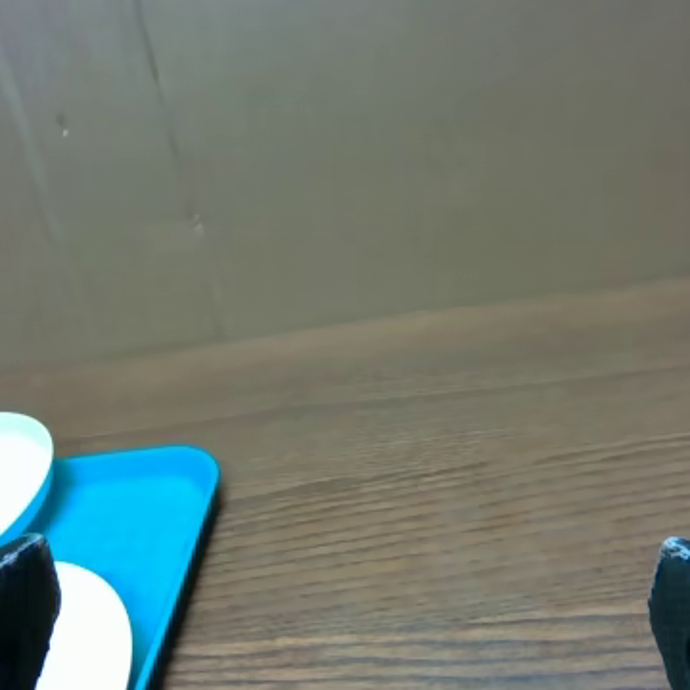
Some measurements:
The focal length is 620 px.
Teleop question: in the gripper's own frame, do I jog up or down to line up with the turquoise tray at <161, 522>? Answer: down
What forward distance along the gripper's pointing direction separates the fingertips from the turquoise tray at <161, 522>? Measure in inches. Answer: ~9.5 inches
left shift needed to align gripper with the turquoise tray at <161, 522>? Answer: yes
